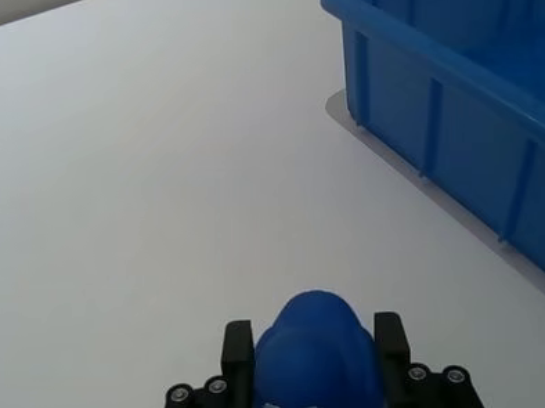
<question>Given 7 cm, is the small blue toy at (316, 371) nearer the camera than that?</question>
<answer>nope</answer>
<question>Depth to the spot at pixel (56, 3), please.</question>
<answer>approx. 40.7 cm</answer>
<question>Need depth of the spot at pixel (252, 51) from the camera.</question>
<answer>approx. 33.4 cm</answer>
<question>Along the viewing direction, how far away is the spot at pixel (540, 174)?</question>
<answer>approx. 17.8 cm</answer>
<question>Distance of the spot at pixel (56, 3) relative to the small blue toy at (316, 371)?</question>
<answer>approx. 36.5 cm</answer>
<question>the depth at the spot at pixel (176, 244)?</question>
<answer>approx. 23.7 cm</answer>
